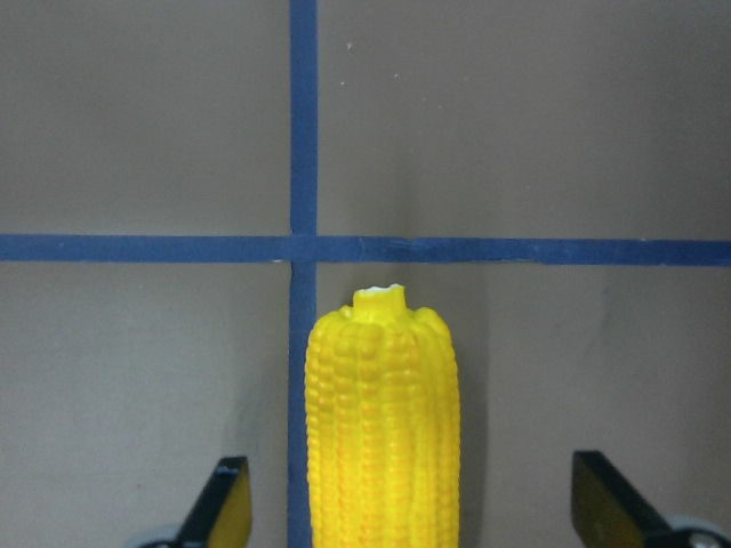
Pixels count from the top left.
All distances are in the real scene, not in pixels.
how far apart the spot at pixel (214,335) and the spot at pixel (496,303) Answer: Approximately 4.2 in
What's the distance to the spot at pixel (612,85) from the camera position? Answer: Approximately 7.8 in
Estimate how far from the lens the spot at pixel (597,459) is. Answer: Approximately 5.4 in
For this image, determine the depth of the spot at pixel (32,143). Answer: Approximately 7.7 in
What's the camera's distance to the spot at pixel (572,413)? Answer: Approximately 8.1 in
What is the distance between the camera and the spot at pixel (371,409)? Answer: Approximately 6.5 in
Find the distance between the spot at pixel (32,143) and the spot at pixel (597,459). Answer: Approximately 8.4 in
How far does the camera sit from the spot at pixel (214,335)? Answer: Approximately 7.9 in
